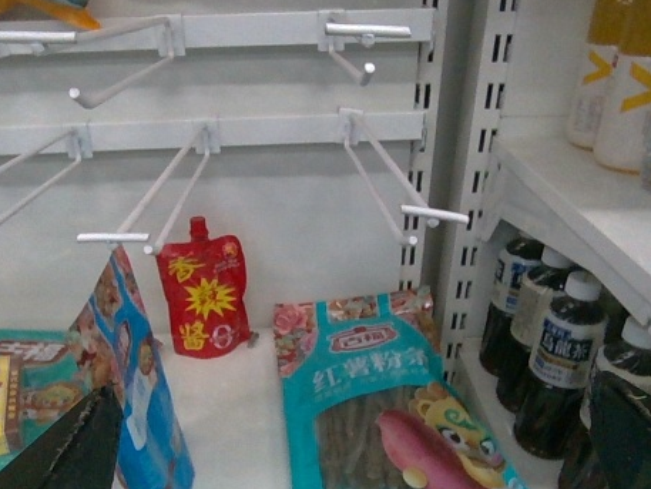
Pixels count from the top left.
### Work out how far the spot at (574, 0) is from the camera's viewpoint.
That's 604 mm.

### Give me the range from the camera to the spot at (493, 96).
Depth: 646 mm.

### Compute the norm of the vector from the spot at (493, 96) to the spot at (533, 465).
About 403 mm apart.

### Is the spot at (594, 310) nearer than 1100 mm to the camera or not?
yes

